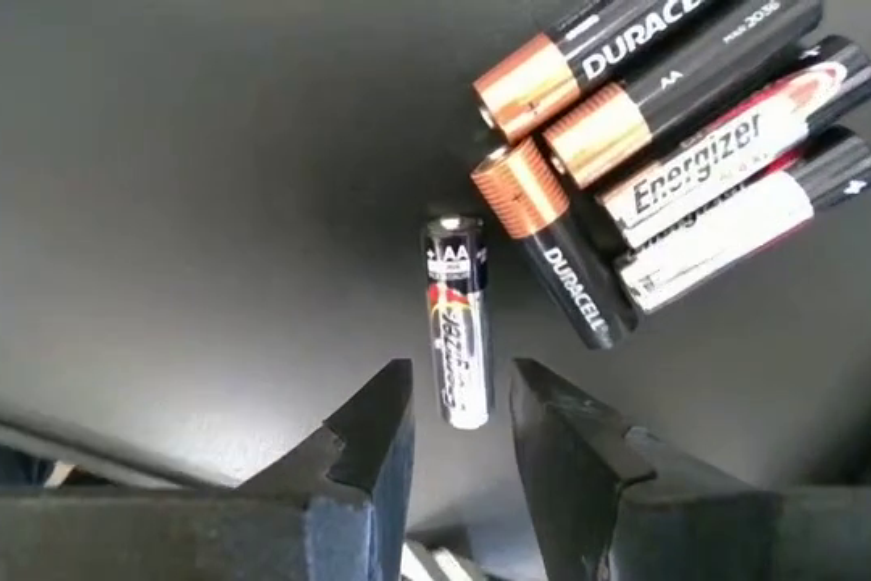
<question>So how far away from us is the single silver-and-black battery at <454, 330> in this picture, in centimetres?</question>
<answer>12.0</answer>
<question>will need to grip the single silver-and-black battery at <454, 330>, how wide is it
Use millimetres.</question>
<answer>13</answer>
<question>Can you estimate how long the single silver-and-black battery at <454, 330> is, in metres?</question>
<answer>0.052</answer>
